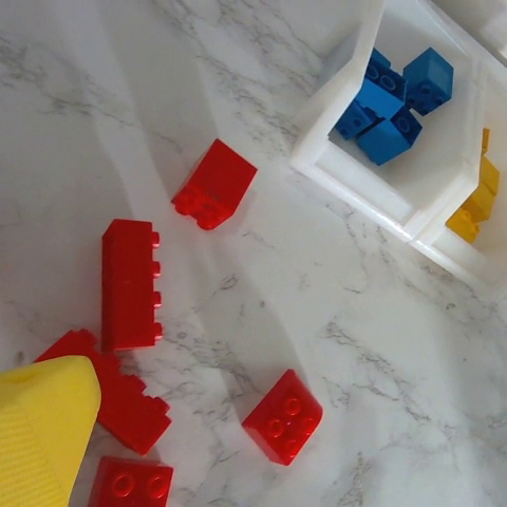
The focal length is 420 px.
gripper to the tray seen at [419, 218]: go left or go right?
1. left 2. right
2.
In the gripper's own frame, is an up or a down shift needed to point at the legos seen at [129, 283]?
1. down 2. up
1.
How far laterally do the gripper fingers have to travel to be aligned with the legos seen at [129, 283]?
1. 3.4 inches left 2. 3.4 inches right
1.
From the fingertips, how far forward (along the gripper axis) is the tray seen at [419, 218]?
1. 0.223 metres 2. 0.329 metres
1.
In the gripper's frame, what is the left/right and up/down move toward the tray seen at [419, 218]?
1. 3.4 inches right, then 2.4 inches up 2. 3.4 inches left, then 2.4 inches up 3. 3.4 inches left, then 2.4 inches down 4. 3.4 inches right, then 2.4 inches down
4.
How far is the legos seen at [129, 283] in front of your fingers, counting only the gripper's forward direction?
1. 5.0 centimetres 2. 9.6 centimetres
2.
